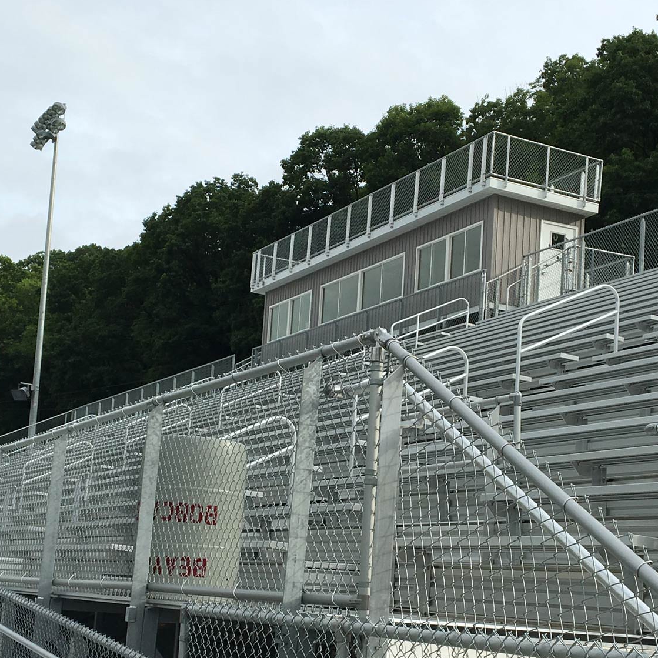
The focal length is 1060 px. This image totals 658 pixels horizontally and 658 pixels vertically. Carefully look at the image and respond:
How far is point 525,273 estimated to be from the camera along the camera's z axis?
20362 mm

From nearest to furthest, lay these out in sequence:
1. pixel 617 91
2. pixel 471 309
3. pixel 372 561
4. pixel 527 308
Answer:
pixel 372 561
pixel 527 308
pixel 471 309
pixel 617 91

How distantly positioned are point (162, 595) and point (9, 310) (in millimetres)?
65763

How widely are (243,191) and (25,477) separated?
154 feet

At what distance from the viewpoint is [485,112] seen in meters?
42.3

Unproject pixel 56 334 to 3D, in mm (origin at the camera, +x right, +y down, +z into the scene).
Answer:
(-15343, 297, 59812)

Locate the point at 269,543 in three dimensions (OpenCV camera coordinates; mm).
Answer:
(-265, 948, 4688)

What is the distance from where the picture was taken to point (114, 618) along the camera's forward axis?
346 inches

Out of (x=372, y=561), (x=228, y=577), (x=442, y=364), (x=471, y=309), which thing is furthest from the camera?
(x=471, y=309)

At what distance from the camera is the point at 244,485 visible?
494 cm

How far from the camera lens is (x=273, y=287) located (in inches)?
1230

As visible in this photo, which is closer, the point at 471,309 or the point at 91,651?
the point at 91,651

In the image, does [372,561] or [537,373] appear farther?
[537,373]

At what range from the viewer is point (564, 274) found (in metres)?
20.2

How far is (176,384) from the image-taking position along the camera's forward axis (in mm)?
30362

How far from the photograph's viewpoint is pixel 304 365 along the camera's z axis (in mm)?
4387

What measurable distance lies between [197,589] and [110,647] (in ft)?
1.91

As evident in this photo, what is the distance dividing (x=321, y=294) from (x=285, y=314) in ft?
7.18

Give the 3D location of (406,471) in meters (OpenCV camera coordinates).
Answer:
(0.29, 0.55, 4.06)

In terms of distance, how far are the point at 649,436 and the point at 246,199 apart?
4532 cm

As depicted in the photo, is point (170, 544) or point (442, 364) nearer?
point (170, 544)

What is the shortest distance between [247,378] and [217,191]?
161 feet

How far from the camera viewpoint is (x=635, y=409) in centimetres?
782
